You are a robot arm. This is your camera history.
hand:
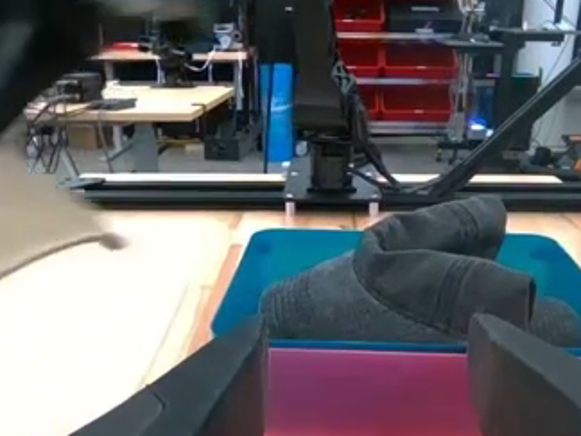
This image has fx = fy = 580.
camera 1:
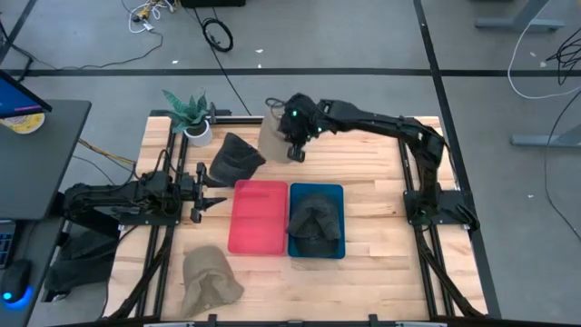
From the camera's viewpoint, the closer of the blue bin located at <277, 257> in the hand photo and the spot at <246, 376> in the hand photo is the spot at <246, 376> in the hand photo.
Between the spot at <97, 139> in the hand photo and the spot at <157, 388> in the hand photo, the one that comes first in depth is the spot at <157, 388> in the hand photo.
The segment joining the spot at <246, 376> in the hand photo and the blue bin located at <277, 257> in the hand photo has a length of 433 mm.
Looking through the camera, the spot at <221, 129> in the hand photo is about 3095 mm away.
